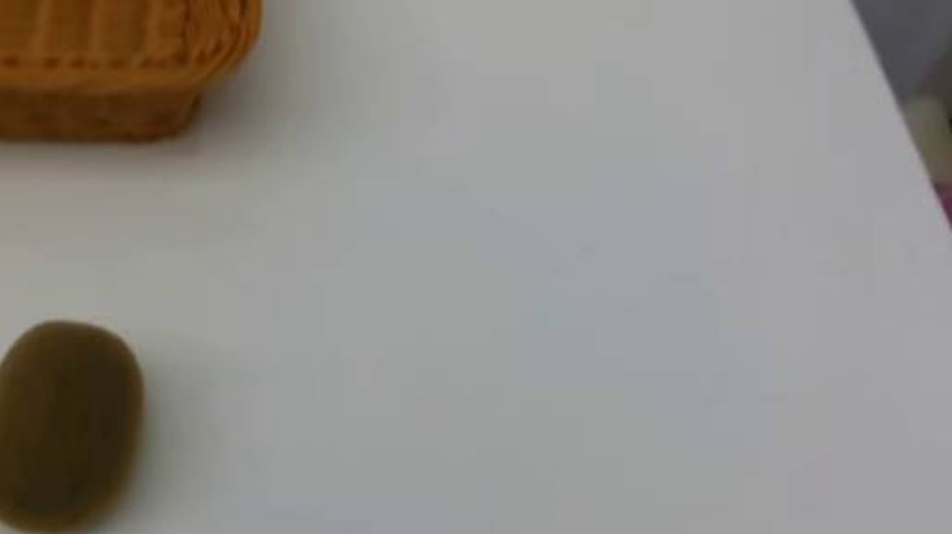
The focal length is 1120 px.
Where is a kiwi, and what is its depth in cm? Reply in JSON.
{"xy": [56, 427], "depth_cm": 39.1}
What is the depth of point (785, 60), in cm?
57.1
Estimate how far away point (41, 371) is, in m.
0.399
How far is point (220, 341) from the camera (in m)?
0.459
